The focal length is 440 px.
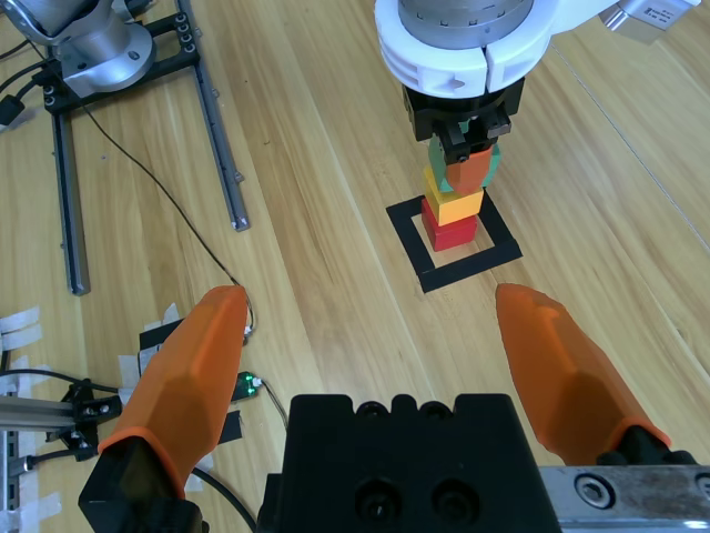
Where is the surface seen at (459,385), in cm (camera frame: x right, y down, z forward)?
(9.3, 9.7, 38.3)

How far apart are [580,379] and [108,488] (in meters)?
0.099

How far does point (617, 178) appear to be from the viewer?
432 mm

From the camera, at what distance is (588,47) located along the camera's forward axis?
49.4cm

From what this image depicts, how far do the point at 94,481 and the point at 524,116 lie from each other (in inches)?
19.92

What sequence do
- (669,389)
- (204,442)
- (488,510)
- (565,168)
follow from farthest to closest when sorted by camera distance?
(565,168) → (669,389) → (204,442) → (488,510)

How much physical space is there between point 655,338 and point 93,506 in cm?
43.0

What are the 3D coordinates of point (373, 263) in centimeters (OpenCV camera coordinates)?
(1.8, -1.2, 43.6)

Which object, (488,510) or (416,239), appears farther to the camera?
(416,239)

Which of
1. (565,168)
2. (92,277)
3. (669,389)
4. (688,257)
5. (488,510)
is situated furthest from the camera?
(92,277)

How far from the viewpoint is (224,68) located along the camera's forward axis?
22.02 inches

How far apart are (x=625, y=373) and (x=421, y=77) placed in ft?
1.018

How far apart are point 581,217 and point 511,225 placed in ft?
0.222

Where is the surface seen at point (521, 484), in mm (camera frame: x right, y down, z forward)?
(26, 32, 66)

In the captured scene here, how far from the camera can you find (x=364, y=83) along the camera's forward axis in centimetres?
51.9

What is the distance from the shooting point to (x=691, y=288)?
0.385 metres

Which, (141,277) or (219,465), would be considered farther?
(141,277)

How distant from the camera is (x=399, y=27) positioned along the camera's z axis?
21.5 centimetres

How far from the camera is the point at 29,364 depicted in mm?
446

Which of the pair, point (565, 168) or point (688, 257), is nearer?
point (688, 257)

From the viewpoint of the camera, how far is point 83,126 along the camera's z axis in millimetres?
556

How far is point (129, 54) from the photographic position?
52.3cm

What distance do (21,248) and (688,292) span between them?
2.287 ft
